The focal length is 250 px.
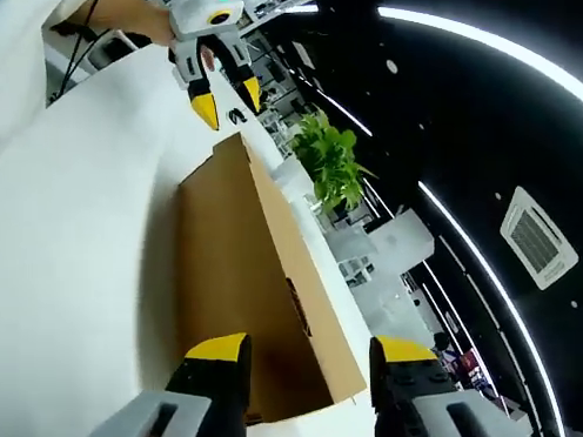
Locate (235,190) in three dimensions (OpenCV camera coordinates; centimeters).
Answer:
(-5.3, -2.6, 22.9)

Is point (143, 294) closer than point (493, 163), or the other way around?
point (143, 294)

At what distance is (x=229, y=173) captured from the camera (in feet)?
0.820

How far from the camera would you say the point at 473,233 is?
120.94 inches

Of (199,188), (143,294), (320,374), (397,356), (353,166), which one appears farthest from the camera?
(353,166)

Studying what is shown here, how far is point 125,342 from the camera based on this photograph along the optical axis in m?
0.120

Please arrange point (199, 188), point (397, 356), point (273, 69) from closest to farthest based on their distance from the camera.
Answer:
point (397, 356) → point (199, 188) → point (273, 69)

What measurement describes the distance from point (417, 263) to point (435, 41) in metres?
4.803

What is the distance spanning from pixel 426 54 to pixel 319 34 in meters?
2.724

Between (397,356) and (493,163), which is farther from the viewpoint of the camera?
(493,163)

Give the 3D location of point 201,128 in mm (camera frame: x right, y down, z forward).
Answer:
(-201, -200, 500)

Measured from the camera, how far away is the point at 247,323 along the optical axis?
0.146 meters

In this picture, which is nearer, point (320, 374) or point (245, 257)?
point (320, 374)

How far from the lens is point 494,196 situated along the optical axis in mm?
2196

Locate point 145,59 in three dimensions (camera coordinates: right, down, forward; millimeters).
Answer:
(-320, -345, 382)

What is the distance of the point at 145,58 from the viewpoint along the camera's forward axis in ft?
1.261

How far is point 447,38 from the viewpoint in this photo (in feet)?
4.995

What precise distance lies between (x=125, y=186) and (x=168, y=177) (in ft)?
0.285

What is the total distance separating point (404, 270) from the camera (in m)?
5.281

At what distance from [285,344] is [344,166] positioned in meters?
0.733

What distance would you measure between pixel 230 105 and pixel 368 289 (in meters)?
1.099

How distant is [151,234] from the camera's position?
205mm

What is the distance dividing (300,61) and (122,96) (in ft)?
18.470
